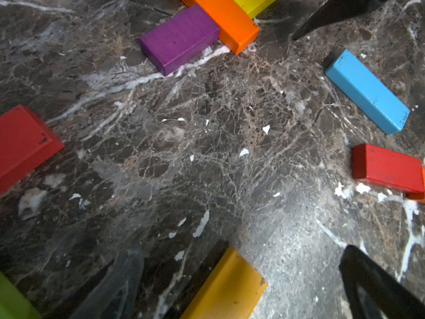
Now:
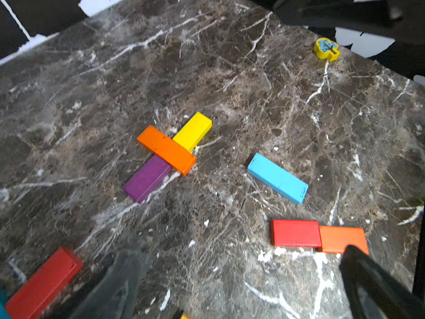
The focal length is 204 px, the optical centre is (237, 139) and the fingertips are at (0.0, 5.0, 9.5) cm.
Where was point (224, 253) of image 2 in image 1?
[290, 176]
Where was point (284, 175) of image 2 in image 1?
[382, 90]
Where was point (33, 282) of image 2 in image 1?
out of view
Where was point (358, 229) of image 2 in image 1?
out of view
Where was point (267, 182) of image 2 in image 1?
[356, 93]
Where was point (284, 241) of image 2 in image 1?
[378, 175]
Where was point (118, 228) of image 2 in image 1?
[127, 104]
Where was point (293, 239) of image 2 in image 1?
[389, 175]
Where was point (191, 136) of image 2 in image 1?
out of view
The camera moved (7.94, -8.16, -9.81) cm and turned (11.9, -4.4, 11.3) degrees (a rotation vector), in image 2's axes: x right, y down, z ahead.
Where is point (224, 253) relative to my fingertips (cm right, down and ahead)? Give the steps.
Match in image 1: (290, 176)
Lens distortion: small
Without the rotation = (290, 176) rotated by (-11.9, 4.4, -11.3) degrees = (322, 209)
Parallax in x = 322 - 224 = 98 px
Pixels from centre = 322 - 237 = 85 px
Depth = (focal length * move right - pixels from centre * move ahead) / parallax = (204 * 7.94 - 85 * (-9.81)) / 98 = (1619.76 - (-833.85)) / 98 = 2453.61 / 98 = 25.0 cm
Right of the camera: about -1.5 cm
Down from the camera: about 13.1 cm
Offset = (right, down, depth) - fingertips = (-1.5, 13.1, 25.0) - (0.0, 5.0, 9.5) = (-1.5, 8.1, 15.5) cm
Between the fingers? no
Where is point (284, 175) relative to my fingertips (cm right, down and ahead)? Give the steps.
Match in image 1: (382, 90)
Lens distortion: small
Without the rotation = (382, 90) rotated by (-11.9, 4.4, -11.3) degrees = (391, 102)
Parallax in x = 391 - 284 = 107 px
Pixels from centre = 391 - 237 = 154 px
Depth = (focal length * move right - pixels from centre * move ahead) / parallax = (204 * 7.94 - 154 * (-9.81)) / 107 = (1619.76 - (-1510.74)) / 107 = 3130.5 / 107 = 29.3 cm
Right of the camera: about 6.8 cm
Down from the camera: about 4.8 cm
Offset = (right, down, depth) - fingertips = (6.8, 4.8, 29.3) - (0.0, 5.0, 9.5) = (6.8, -0.2, 19.8) cm
Between the fingers? no
